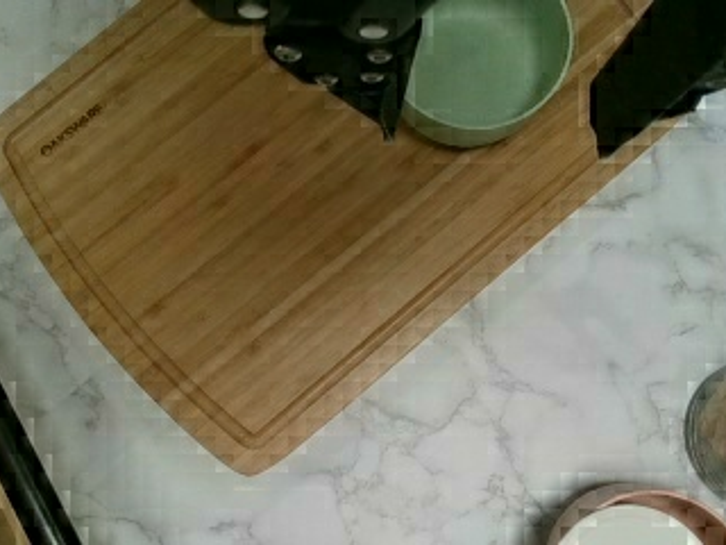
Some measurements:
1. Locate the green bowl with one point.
(488, 62)
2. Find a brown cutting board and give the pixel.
(246, 248)
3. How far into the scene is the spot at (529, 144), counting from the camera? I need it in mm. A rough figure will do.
461 millimetres.
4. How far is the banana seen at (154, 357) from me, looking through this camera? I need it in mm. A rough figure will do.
Can't see any banana.
